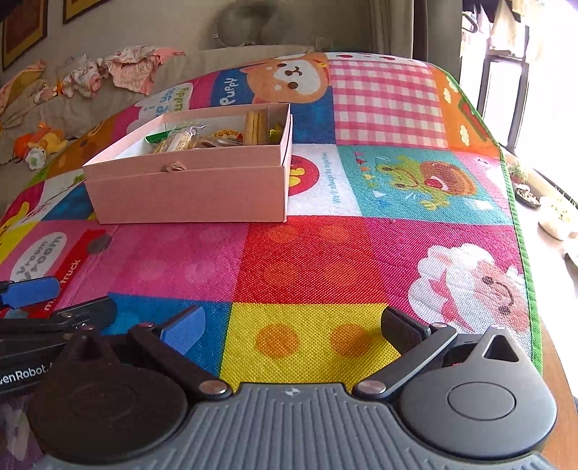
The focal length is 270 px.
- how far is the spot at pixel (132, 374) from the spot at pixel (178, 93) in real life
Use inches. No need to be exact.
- 19 in
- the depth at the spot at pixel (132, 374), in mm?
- 55 mm
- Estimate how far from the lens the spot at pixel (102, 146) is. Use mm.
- 392 mm
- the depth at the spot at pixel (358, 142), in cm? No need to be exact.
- 38 cm
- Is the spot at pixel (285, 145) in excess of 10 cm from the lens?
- yes
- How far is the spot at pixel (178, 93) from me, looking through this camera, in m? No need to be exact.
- 0.40 m
